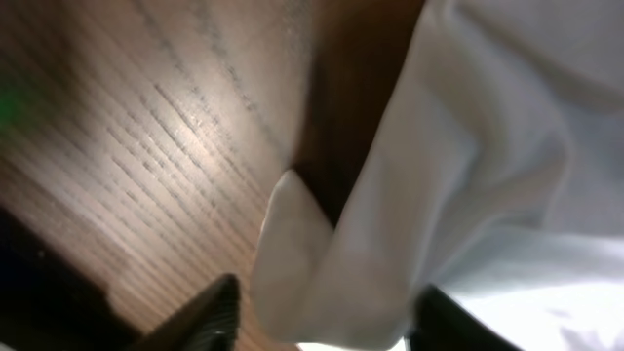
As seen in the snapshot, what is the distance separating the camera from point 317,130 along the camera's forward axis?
3.95 inches

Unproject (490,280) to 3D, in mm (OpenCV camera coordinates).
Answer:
(61, 36, 108)

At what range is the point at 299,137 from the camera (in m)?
0.102

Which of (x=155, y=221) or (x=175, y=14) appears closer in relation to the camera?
(x=175, y=14)

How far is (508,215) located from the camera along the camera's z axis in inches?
3.76

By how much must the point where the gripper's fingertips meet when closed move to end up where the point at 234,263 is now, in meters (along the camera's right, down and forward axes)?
(-0.032, 0.002, 0.035)

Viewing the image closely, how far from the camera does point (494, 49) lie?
7.8cm

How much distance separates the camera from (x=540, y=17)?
0.076 metres

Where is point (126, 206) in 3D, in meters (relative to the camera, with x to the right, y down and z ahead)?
(-0.071, 0.011, 0.118)

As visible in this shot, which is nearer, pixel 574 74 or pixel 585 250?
pixel 574 74

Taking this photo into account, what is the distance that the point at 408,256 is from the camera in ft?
0.257

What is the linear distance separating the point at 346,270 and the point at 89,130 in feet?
0.311

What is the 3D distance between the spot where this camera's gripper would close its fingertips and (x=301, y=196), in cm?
2.9

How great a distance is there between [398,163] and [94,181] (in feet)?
0.350

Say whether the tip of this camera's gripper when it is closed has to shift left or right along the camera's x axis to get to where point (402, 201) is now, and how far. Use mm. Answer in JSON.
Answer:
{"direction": "right", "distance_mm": 24}

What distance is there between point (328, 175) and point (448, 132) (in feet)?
0.133

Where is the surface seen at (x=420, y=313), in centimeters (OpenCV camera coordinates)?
(2.6, 3.3, 7.6)

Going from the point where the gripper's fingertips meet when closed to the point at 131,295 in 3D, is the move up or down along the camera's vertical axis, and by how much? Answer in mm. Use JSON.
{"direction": "down", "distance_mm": 21}

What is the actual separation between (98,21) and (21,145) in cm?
5.6

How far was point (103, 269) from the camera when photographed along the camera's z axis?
136mm

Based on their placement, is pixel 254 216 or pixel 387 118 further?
pixel 254 216

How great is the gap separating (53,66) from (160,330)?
86 millimetres

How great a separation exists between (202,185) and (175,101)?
30 mm

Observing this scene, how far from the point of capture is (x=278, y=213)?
9.9cm

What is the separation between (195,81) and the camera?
94mm
